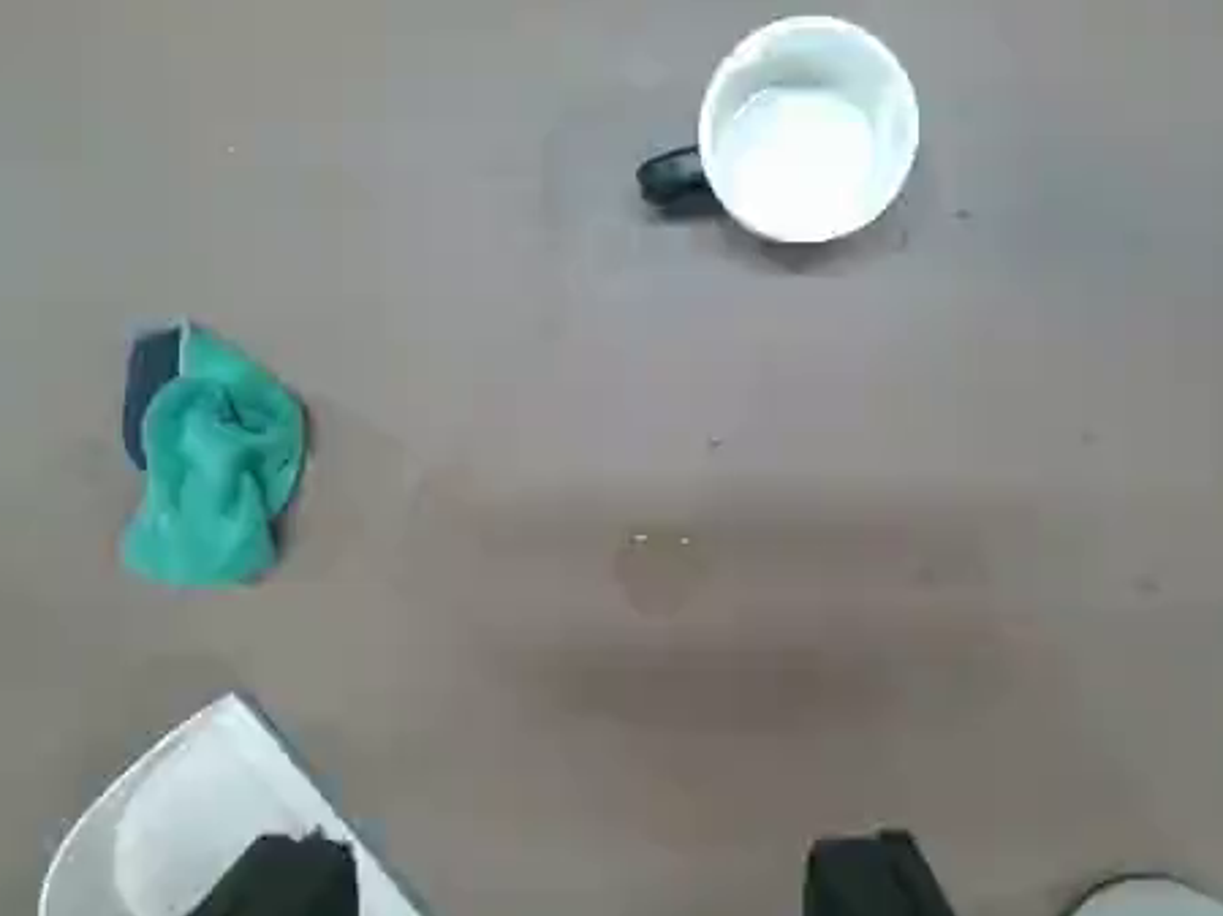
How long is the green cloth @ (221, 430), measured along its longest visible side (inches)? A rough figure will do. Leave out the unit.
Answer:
5
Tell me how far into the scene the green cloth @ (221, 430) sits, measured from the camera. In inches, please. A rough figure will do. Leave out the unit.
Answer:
21
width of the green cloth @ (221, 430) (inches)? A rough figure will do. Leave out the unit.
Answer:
3
